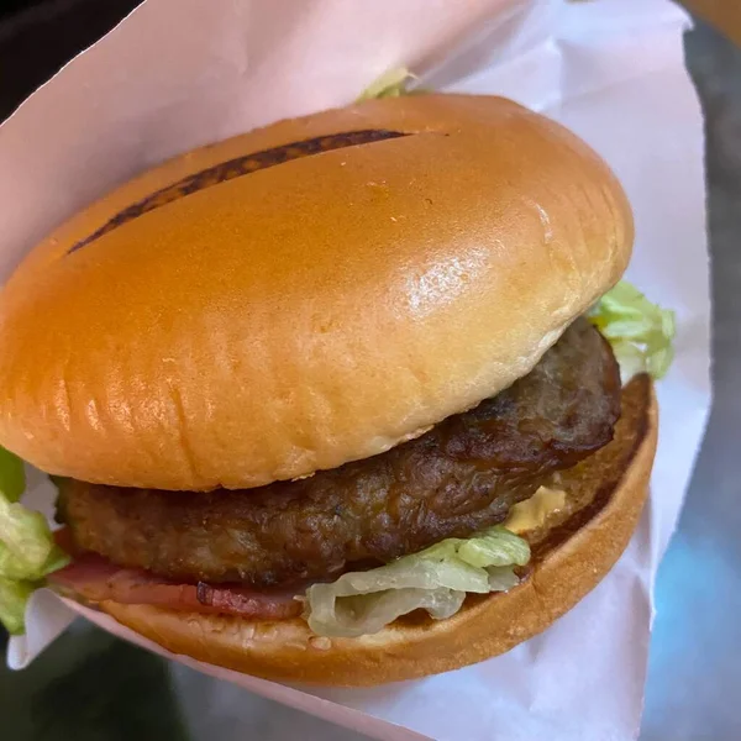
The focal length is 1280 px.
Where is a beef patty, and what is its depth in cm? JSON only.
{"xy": [367, 487], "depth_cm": 21.0}
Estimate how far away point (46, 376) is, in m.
0.20
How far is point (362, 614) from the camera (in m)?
0.21
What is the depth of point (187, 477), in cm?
20.0
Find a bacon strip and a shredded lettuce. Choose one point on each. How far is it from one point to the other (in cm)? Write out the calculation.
Bacon strip: pixel (169, 593), depth ≈ 21.5 cm
Shredded lettuce: pixel (416, 583), depth ≈ 20.8 cm
Offset in the image plane ≈ 4.1 cm
Depth offset = 21.5 - 20.8 = 0.7 cm
Distance = √(offset in the image plane² + depth offset²) = √(4.1² + 0.7²) = 4.2 cm
